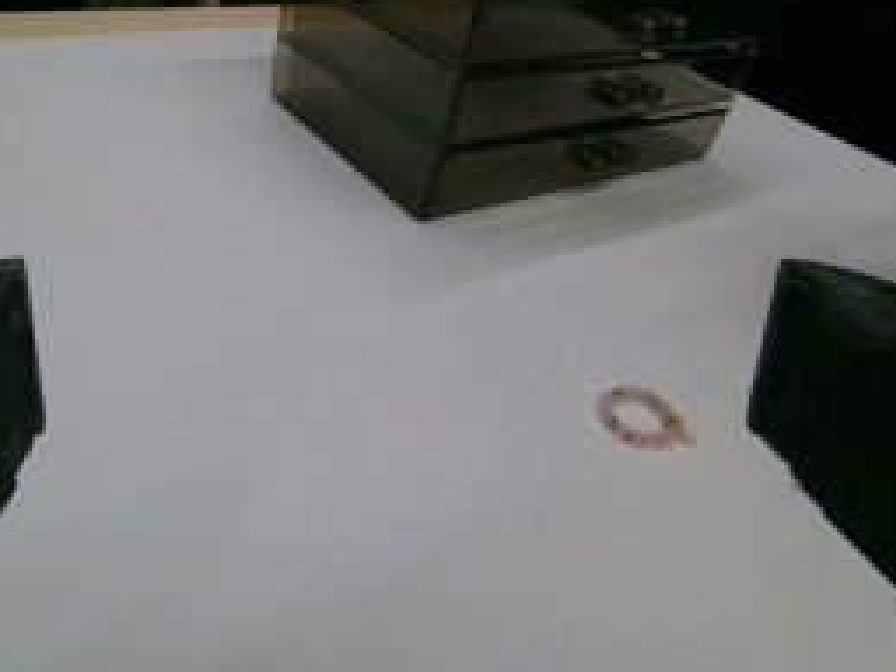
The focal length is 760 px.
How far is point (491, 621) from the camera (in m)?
0.187
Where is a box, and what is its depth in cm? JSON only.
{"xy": [512, 50], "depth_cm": 30.9}
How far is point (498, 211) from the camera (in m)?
0.361
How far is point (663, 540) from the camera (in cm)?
21.9
